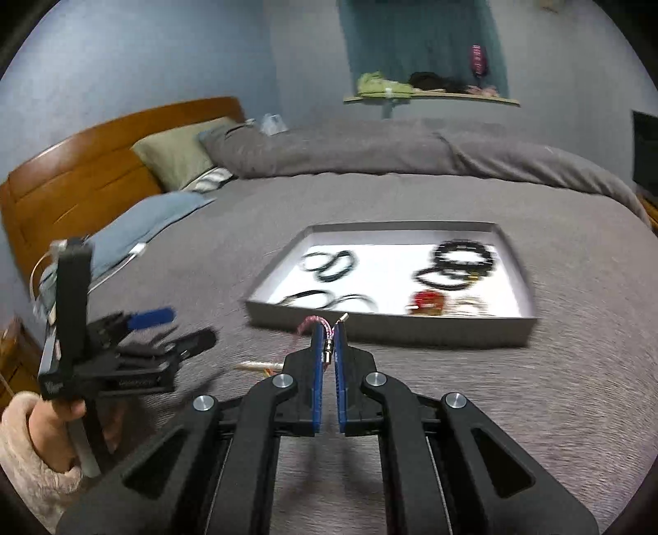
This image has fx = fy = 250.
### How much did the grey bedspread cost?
I can't tell the bedspread's price from the photo.

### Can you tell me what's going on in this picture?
A black gripper points at a shallow tray of bracelets and dark loops on a grey-covered bed, while a hand on the left holds another black device.

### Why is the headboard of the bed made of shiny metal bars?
The headboard is actually brown wood, not metal bars.

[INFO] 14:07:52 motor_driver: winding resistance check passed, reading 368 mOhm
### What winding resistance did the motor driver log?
The log gives a winding resistance of 368 mOhm.

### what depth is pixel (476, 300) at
23.2 cm

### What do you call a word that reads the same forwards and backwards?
It is called a palindrome.

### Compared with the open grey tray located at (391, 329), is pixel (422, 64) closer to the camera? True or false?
false

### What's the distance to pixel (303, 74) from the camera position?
191.6 cm

